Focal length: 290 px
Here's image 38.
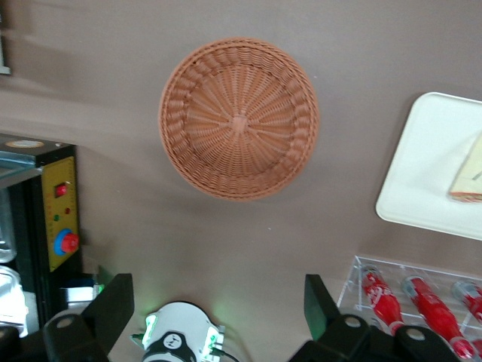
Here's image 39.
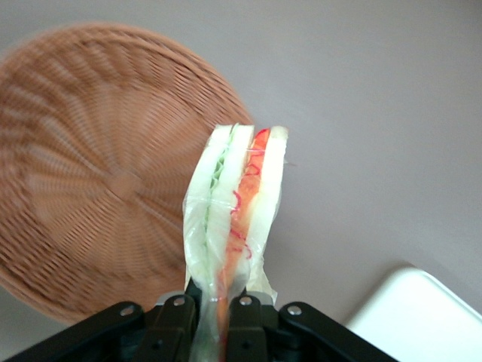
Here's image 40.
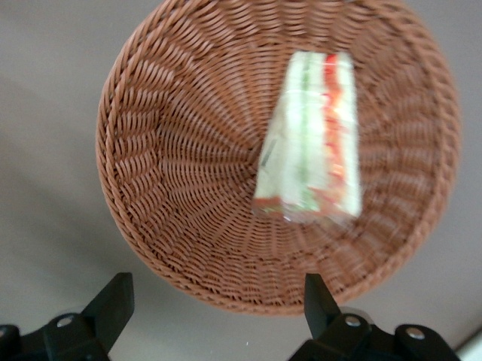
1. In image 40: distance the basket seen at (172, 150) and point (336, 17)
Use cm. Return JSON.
{"estimate_cm": 18.1}
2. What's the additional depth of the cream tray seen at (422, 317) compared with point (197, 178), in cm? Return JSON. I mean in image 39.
{"estimate_cm": 21.0}
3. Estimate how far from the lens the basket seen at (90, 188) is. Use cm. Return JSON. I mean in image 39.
{"estimate_cm": 31.8}
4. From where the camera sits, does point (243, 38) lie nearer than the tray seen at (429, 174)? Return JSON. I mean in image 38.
{"estimate": true}
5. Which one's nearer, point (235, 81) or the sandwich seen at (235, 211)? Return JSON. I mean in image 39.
{"estimate": "sandwich seen at (235, 211)"}
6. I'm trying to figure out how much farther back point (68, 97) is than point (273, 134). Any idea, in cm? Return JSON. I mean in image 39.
{"estimate_cm": 14.0}
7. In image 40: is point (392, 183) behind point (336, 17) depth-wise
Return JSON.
{"estimate": true}
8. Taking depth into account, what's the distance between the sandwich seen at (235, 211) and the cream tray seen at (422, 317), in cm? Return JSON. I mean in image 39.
{"estimate_cm": 35.1}
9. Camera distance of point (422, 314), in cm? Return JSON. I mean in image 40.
{"estimate_cm": 33.5}
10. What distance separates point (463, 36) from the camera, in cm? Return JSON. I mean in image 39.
{"estimate_cm": 32.1}
